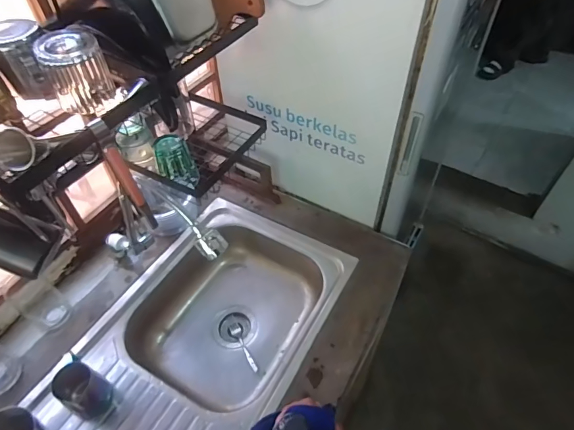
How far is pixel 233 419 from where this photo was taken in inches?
28.96

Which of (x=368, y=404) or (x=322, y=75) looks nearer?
(x=322, y=75)

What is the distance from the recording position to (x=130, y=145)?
31.83 inches

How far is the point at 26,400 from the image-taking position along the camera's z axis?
76.0cm

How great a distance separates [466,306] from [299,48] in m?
1.46

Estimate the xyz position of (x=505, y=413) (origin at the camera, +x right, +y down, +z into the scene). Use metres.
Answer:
(0.864, 0.787, 1.521)

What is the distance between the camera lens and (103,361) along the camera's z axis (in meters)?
0.80

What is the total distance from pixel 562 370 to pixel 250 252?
1.47 m

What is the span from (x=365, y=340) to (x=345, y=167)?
390mm

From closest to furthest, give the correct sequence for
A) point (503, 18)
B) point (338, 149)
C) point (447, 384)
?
point (338, 149), point (447, 384), point (503, 18)

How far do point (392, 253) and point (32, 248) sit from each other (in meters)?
0.73

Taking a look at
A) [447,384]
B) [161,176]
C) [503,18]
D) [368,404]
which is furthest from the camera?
[503,18]

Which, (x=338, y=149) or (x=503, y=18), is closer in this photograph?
(x=338, y=149)

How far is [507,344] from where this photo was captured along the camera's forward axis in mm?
1660

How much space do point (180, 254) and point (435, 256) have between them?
1.38 meters

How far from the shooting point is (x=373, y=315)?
848 mm

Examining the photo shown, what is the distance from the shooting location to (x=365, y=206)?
96.7 centimetres

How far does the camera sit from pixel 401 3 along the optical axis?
61.6 centimetres

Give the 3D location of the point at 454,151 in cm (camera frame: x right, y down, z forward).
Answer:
(94.5, -35.8, 217.2)

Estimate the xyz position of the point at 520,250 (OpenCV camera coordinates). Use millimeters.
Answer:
(1158, 174, 1903)

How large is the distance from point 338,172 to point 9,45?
2.147 feet

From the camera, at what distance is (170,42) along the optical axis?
0.62 metres

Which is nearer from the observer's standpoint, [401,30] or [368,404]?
[401,30]
